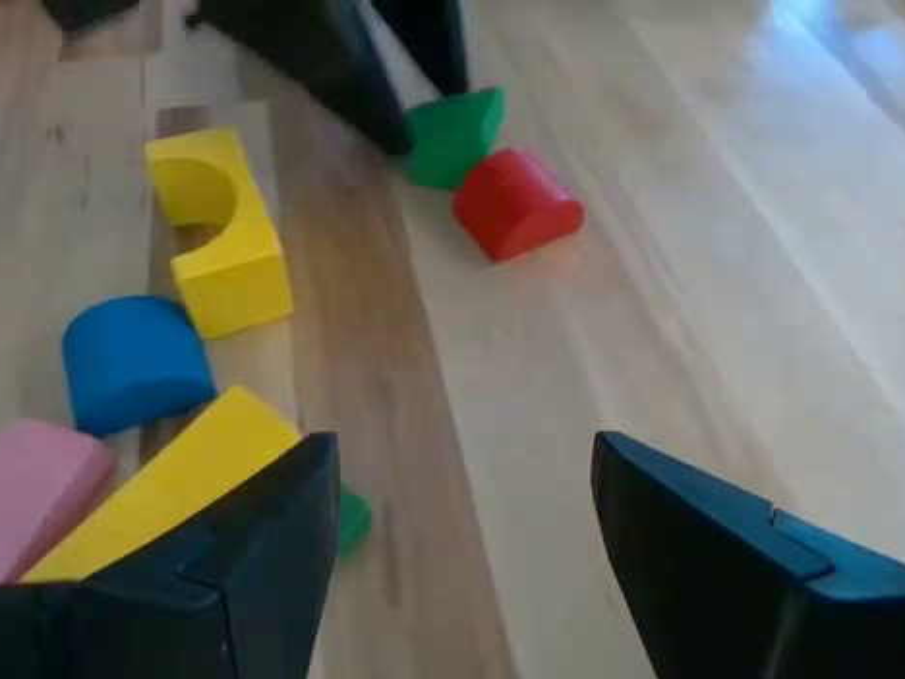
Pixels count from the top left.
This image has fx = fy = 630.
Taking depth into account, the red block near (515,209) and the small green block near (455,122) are 0.040m apart.
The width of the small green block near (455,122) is 0.028m.
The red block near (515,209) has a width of 0.033m.
